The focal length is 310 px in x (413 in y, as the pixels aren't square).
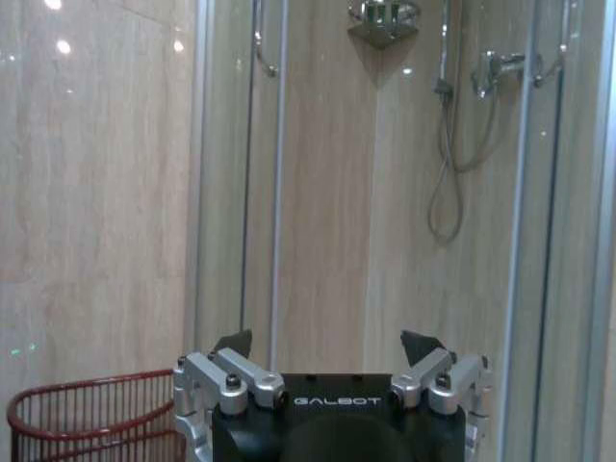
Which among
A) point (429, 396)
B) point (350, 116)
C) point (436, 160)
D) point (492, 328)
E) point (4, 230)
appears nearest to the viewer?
point (429, 396)

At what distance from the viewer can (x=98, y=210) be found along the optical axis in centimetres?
91.8

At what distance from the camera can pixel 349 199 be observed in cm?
149.4

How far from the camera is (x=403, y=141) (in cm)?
143.5

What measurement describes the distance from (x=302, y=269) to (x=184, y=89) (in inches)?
27.16

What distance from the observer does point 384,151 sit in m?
1.520

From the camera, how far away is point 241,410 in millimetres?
131

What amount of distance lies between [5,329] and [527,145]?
1.582m

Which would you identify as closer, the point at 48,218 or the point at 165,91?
the point at 48,218

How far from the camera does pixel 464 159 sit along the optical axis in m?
1.208

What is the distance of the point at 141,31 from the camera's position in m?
0.959

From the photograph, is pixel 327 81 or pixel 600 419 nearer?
pixel 600 419

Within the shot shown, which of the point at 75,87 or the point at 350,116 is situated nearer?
the point at 75,87

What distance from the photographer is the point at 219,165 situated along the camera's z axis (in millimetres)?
1102

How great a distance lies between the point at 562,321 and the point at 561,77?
568 millimetres

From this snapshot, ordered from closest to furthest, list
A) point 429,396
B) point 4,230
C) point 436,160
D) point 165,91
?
1. point 429,396
2. point 4,230
3. point 165,91
4. point 436,160

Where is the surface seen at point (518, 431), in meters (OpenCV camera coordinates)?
(0.680, 0.484, 1.031)

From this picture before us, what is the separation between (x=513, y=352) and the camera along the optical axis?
41.50 inches

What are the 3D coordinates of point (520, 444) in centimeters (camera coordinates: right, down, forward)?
(68.3, 51.2, 102.5)

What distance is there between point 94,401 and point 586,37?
1643 mm

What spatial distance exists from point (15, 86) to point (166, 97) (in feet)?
1.176

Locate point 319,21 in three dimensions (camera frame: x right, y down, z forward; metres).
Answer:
(0.029, -0.695, 1.349)

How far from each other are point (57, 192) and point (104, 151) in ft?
0.477
